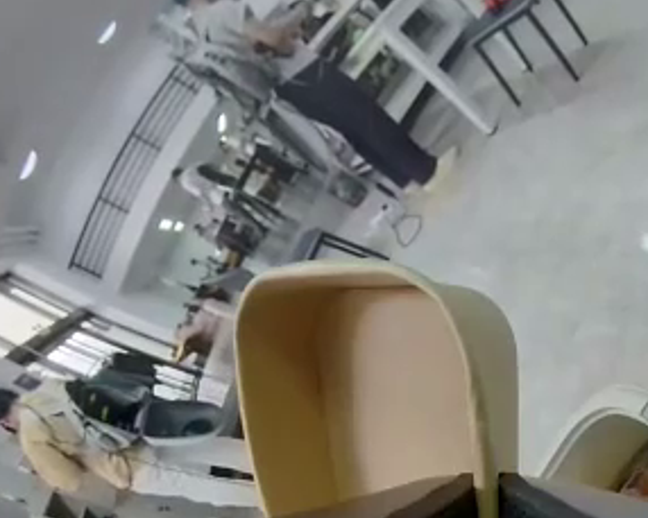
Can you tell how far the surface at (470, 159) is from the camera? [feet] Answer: Approx. 5.1 ft.
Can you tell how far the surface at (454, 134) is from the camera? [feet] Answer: Approx. 6.2 ft.
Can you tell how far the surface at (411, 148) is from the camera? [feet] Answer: Approx. 5.7 ft.
